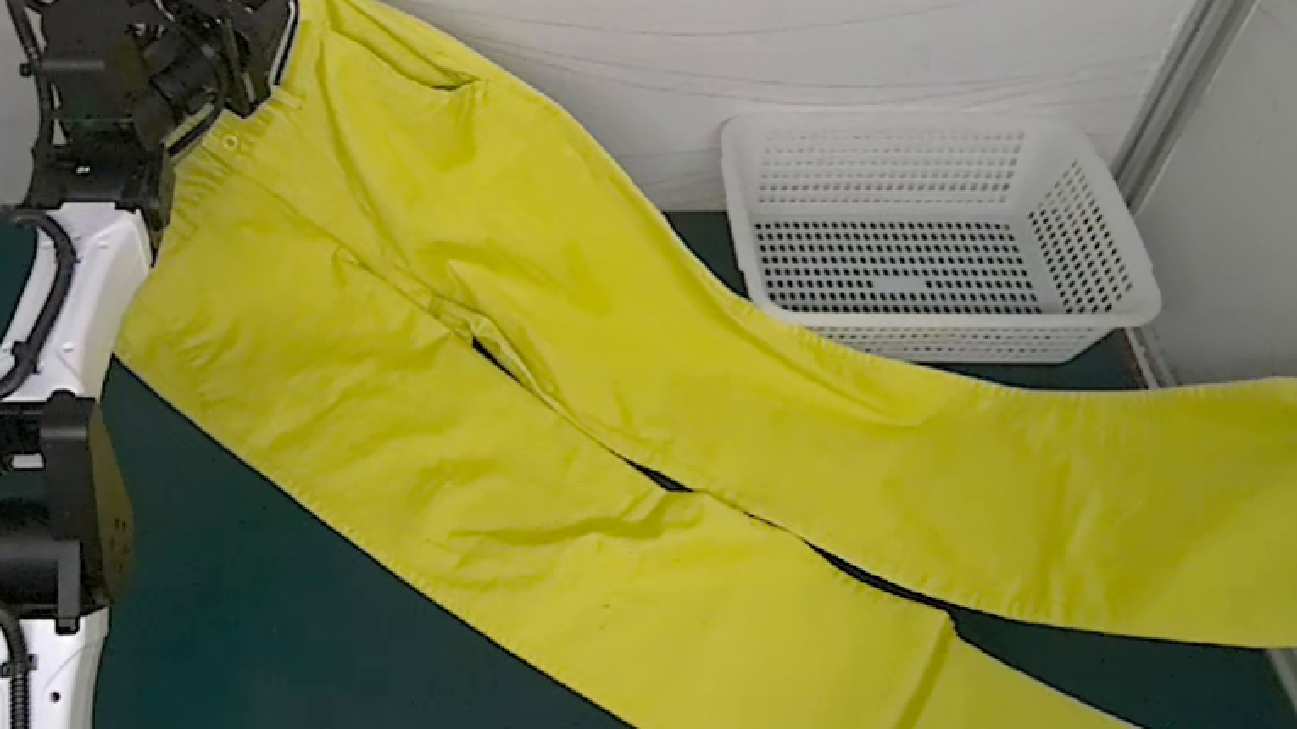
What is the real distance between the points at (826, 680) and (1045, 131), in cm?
59.3
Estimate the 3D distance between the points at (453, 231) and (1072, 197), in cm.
58.4
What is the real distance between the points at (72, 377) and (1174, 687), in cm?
82.6
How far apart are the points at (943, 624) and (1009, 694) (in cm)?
6.8
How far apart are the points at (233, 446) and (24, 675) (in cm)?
40.9
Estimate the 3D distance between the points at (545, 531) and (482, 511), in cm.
5.7
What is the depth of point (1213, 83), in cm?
110.8
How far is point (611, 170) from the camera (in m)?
1.01
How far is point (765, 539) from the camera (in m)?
1.00
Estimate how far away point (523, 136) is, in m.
1.01
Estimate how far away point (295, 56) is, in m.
0.97
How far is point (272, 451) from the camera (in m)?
1.07
